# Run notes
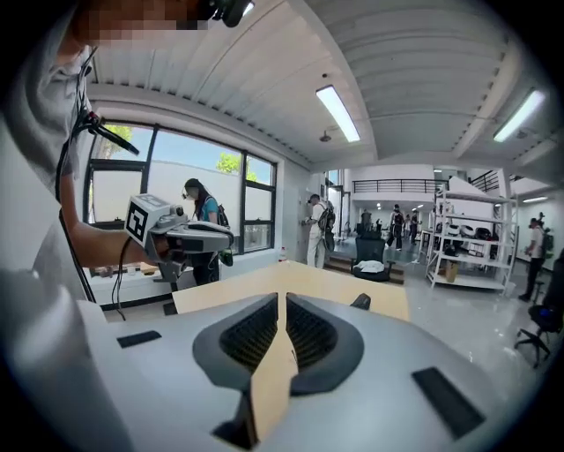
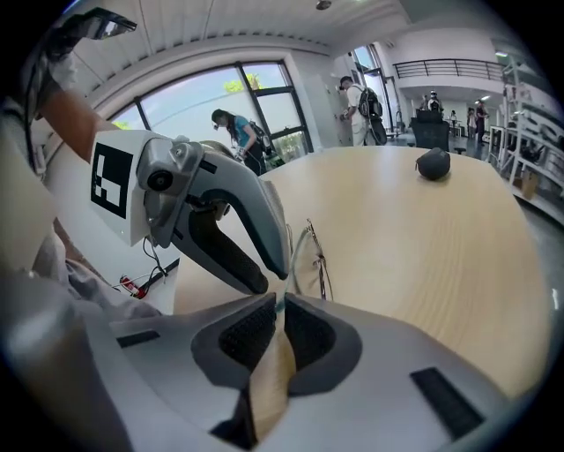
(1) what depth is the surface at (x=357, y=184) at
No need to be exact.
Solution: Approximately 0.3 metres.
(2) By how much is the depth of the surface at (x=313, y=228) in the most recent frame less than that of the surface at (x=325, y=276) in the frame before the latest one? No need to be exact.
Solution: 0.7 metres.
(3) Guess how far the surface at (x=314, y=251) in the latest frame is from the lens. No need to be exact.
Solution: Approximately 0.2 metres.
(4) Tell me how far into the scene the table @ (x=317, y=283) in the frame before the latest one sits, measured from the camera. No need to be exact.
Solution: Approximately 0.8 metres.
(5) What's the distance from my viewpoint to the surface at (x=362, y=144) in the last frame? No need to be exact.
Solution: Approximately 1.7 metres.
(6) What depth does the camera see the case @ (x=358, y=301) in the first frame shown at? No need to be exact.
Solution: Approximately 0.5 metres.
